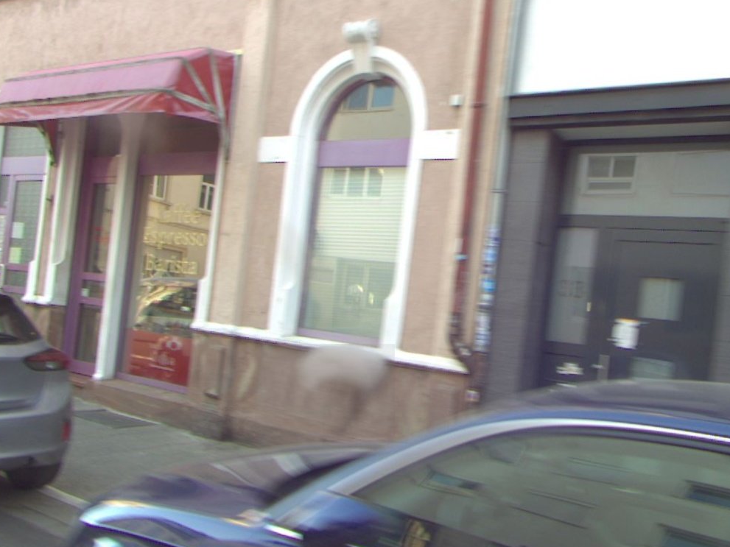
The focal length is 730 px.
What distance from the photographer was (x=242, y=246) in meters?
7.63

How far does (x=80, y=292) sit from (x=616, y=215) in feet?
23.4

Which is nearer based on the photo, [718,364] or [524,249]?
[718,364]

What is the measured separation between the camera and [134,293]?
9293 mm

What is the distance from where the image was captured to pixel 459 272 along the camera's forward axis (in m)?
5.82

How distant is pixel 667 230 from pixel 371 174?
2922mm

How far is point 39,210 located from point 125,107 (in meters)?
3.09

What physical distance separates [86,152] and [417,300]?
5724mm

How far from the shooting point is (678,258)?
5161 mm

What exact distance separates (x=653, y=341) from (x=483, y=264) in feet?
4.78

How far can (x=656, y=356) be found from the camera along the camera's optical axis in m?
5.19

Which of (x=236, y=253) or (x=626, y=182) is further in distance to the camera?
(x=236, y=253)

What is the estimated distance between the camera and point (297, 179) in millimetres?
7389

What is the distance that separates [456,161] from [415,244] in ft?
2.50

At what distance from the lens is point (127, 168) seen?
30.2 feet

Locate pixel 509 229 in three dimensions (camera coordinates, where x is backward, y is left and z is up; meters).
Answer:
(-5.68, -1.15, 0.33)

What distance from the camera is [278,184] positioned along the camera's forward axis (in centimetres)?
748

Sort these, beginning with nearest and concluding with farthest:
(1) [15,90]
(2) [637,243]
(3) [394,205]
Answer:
1. (2) [637,243]
2. (3) [394,205]
3. (1) [15,90]

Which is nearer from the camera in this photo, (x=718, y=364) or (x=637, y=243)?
(x=718, y=364)

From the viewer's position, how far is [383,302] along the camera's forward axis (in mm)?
6844

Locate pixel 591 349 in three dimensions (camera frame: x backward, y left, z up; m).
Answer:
(-5.49, -1.77, -0.56)

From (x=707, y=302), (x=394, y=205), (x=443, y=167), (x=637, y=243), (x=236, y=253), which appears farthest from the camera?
(x=236, y=253)

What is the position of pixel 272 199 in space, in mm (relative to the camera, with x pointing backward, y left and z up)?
(-7476, 894, 691)
